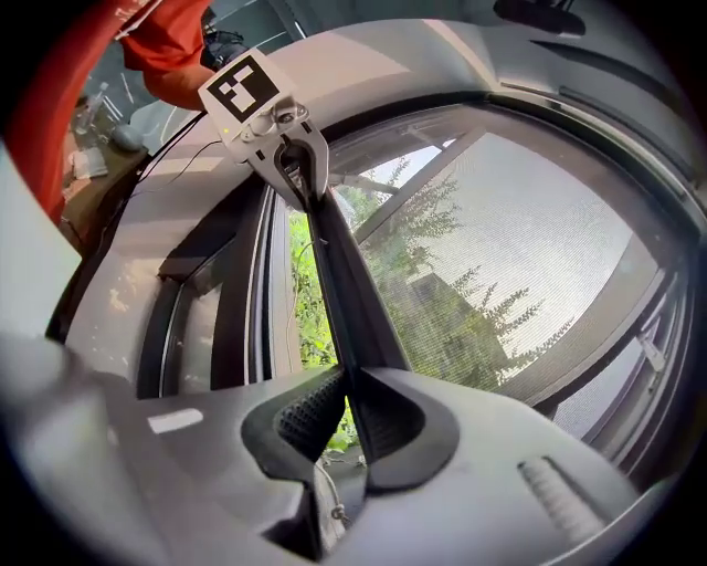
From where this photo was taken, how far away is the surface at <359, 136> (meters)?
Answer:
0.346 m or so.
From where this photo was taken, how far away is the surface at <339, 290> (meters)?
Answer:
0.133 m or so.
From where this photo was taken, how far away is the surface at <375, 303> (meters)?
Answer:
0.120 m or so.
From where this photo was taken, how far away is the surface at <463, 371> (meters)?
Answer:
0.317 m or so.
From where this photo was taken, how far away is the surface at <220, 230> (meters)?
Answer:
0.451 m or so.
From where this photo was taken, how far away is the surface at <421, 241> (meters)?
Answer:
0.462 m or so.
